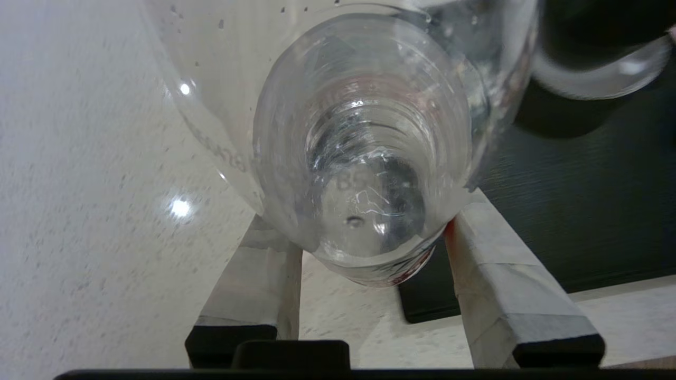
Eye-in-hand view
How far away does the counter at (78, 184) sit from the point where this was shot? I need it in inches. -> About 12.2 in from the camera.
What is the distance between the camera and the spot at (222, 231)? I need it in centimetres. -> Around 28.2 cm.
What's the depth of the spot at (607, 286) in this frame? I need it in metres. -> The spot at (607, 286) sits about 0.240 m away.
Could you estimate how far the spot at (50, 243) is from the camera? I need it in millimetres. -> Its depth is about 294 mm.
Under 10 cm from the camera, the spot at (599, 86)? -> No.
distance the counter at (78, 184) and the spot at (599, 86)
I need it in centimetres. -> 45.2 cm or so.
